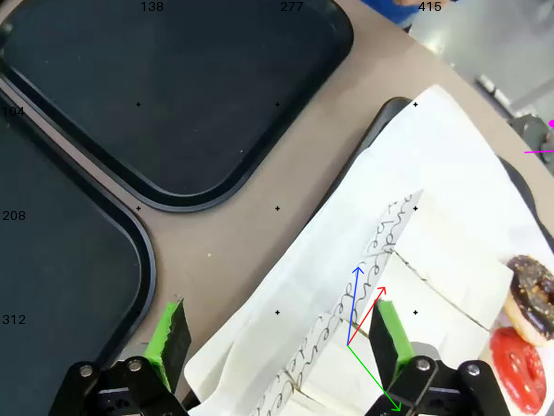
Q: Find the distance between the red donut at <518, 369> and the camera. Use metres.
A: 0.192 meters
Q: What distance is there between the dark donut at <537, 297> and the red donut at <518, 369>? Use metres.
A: 0.064 meters
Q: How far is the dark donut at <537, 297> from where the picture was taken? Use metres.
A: 0.215 meters
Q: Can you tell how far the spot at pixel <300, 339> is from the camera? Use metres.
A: 0.204 meters
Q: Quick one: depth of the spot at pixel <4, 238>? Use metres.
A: 0.219 meters
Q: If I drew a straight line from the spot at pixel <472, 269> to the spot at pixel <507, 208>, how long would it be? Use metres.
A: 0.099 meters
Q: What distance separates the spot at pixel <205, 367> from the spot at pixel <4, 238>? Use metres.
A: 0.205 meters
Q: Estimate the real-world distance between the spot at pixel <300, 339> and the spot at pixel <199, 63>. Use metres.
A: 0.233 meters
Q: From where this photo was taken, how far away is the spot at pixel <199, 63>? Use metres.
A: 0.268 meters
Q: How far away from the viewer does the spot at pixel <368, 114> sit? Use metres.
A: 0.283 meters
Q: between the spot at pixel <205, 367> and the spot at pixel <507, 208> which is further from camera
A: the spot at pixel <507, 208>
